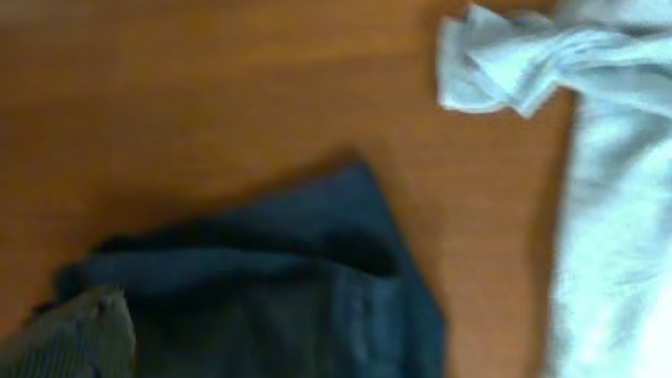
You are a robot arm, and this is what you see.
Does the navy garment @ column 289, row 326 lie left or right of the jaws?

Left

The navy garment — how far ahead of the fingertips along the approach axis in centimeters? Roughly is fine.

16 cm

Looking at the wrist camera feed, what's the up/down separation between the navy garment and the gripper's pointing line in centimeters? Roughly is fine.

Down: 18 cm

